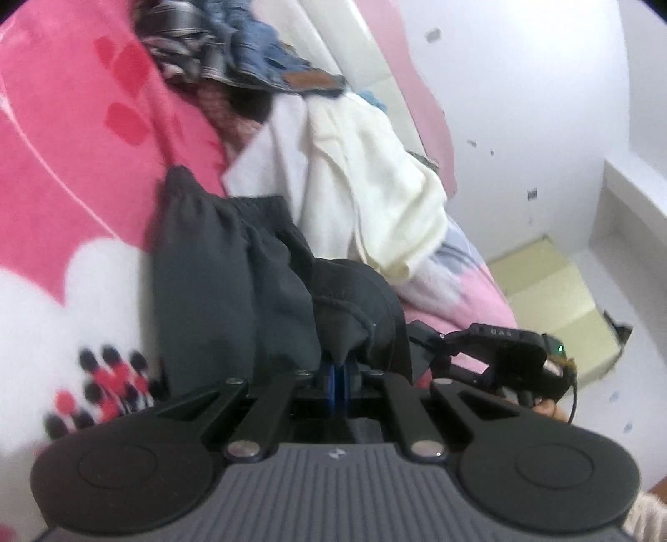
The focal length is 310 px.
In the real scene, point (400, 119) and point (525, 208) are separated by 111.5 centimeters, point to point.
Looking at point (418, 403) and point (349, 248), the camera sits closer to point (418, 403).
Point (170, 436) has a depth from the camera of 6.0 centimeters.
